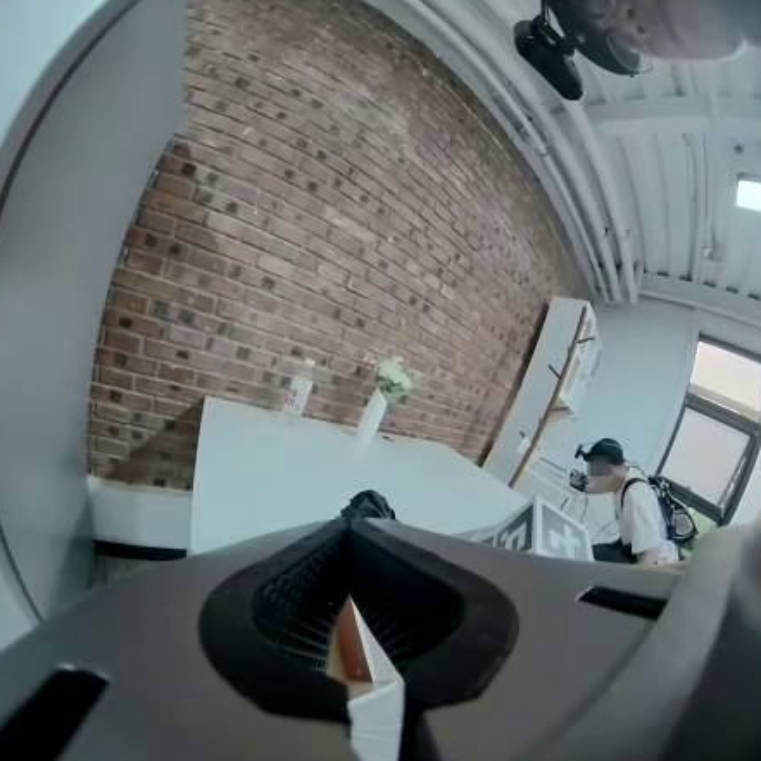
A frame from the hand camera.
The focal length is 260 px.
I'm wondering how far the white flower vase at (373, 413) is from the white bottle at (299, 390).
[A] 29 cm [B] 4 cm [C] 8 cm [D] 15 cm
[A] 29 cm
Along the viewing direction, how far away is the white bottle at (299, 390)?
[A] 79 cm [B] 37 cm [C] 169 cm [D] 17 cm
[A] 79 cm
